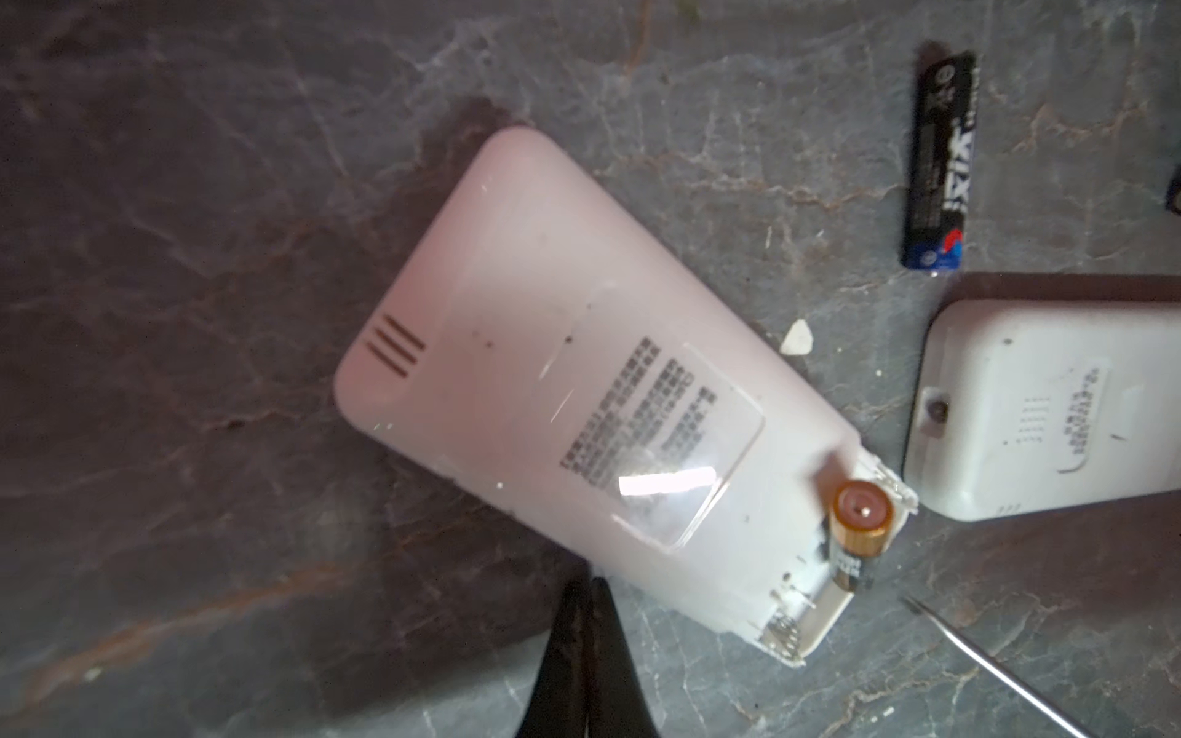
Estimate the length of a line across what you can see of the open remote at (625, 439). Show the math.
Physical span: about 5.1 cm
Endpoints: (557, 542), (719, 300)
Span in the image = sqrt((719 - 557)^2 + (542 - 300)^2) = 291 px
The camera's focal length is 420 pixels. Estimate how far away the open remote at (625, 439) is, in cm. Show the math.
Depth = focal length * physical span / span in the image = 420 * 5.1 / 291 = 7.4 cm
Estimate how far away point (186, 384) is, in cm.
7.1
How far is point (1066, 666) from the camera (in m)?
0.159
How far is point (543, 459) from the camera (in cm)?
7.3
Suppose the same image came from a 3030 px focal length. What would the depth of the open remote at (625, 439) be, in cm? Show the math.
Depth = focal length * physical span / span in the image = 3030 * 5.1 / 291 = 53.1 cm
